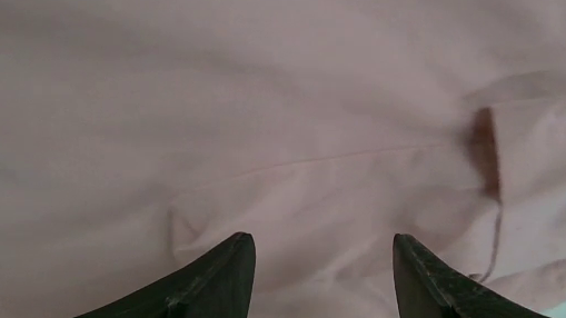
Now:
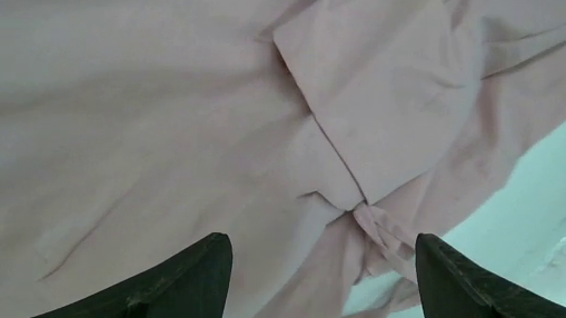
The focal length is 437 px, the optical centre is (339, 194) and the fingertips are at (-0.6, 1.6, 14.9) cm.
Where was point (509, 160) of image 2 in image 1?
out of view
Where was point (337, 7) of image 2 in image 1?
[563, 116]
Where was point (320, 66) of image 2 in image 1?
[527, 163]
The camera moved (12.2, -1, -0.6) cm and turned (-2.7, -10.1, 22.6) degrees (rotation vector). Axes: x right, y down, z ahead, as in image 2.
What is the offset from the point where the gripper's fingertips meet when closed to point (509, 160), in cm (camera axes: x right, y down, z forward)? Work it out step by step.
In image 1: out of view, so can't triangulate
Estimated depth ~ 28.0 cm
Right of the camera = (x - centre x) * depth / focal length = (509 - 339) * 28.0 / 437 = 10.9 cm
Down from the camera = (y - centre y) * depth / focal length = (160 - 194) * 28.0 / 437 = -2.2 cm
From the fingertips = (right, down, depth) - fingertips = (10.9, -2.2, 28.0) - (-0.6, 1.6, 14.9) = (11.5, -3.8, 13.1) cm
Between the fingers? no
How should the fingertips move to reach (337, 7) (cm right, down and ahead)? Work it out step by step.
In image 1: (563, 116)
Lens distortion: small
With the camera's turn undone = (563, 116) rotated by (2.7, 10.1, -22.6) degrees = (613, -21)
Disparity in x = 613 - 337 = 276 px
Pixels from centre = 613 - 339 = 274 px
Depth = (focal length * move right - pixels from centre * move ahead) / disparity = (437 * 12.2 - 274 * (-0.6)) / 276 = (5331.4 - (-164.4)) / 276 = 5495.8 / 276 = 19.9 cm
Right of the camera = (x - centre x) * depth / focal length = (337 - 339) * 19.9 / 437 = -0.1 cm
Down from the camera = (y - centre y) * depth / focal length = (7 - 194) * 19.9 / 437 = -8.5 cm
From the fingertips = (right, down, depth) - fingertips = (-0.1, -8.5, 19.9) - (-0.6, 1.6, 14.9) = (0.5, -10.1, 5.0) cm
Between the fingers? no
